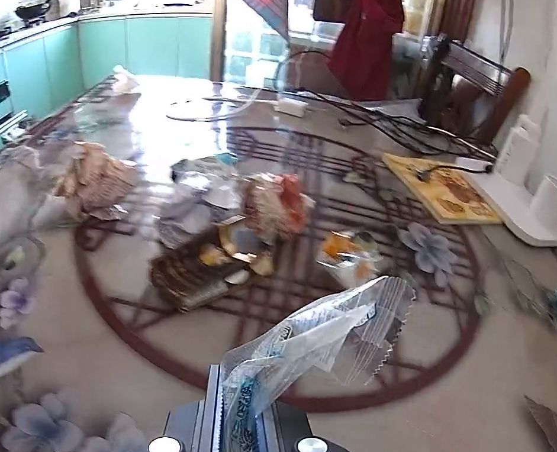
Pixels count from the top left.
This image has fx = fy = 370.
Seen from the camera, which is farther off, the spot at (139, 292) or the spot at (486, 144)?
The spot at (486, 144)

Seen from the camera, which is farther off, the spot at (376, 233) or the spot at (285, 70)?
The spot at (285, 70)

Seen from the camera, which is farther off, the spot at (118, 360) or the spot at (212, 158)?
The spot at (212, 158)

Tell me the distance between the camera and the spot at (9, 229).
30.2 cm

The spot at (139, 292) is how far from the spot at (118, 360)?
6.2 cm

Estimate the true distance between the spot at (376, 233) and the spot at (486, 144).
53.9 cm

